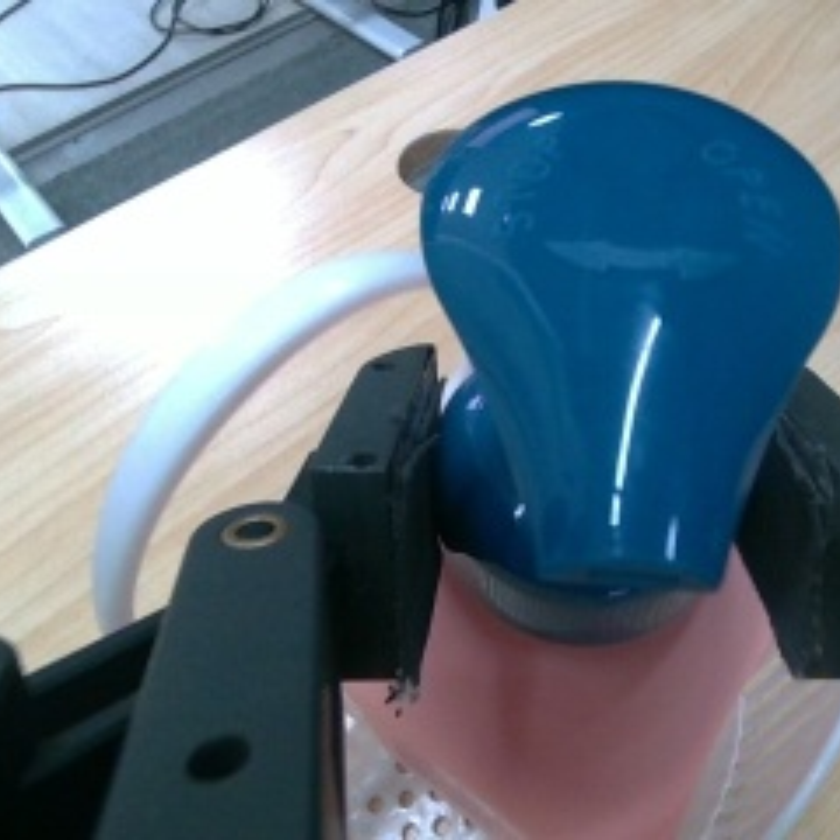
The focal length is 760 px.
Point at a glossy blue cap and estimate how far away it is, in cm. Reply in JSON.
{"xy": [638, 243], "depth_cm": 7.5}
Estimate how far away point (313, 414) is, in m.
0.275
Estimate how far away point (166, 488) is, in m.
0.103
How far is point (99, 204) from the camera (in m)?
1.301
